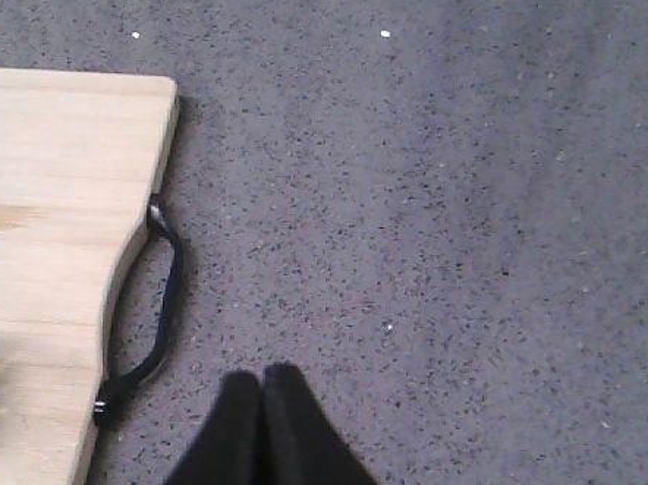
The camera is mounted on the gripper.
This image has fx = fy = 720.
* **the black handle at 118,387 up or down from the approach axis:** down
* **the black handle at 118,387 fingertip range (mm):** 174
